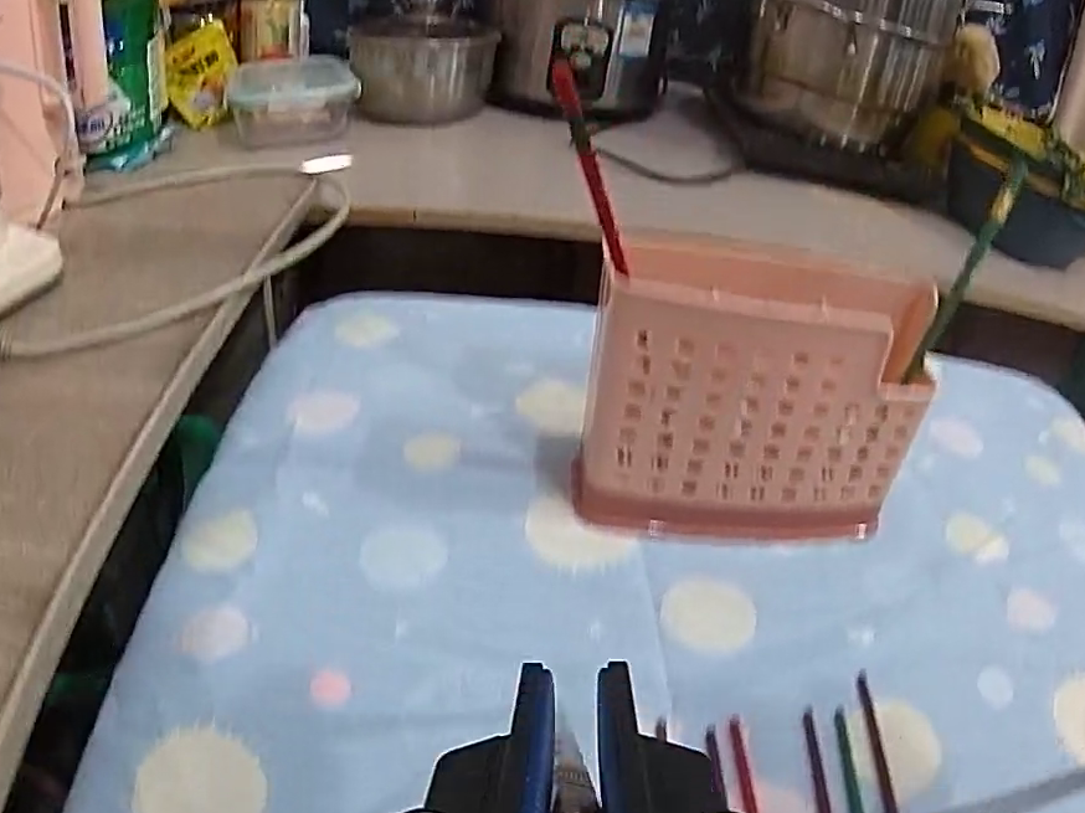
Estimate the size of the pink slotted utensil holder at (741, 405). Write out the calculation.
Real span: about 16.0 cm
Edge pixels: (741, 539), (777, 250)
Apparent span = sqrt((777 - 741)^2 + (539 - 250)^2) = 291 px
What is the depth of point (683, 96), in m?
1.079
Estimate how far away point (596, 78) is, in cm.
83.0
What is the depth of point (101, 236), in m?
0.491
